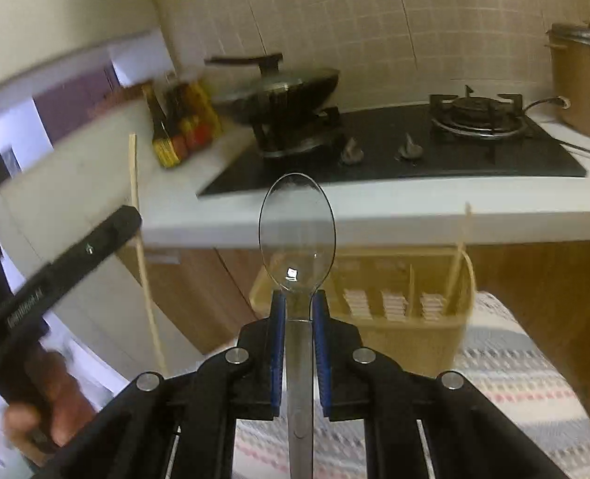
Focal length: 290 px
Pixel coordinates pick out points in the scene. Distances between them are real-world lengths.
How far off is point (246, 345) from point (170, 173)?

824 mm

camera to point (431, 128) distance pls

511 mm

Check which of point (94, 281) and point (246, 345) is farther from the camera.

Point (94, 281)

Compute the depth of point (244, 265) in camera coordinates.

538 mm

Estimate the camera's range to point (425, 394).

66 mm

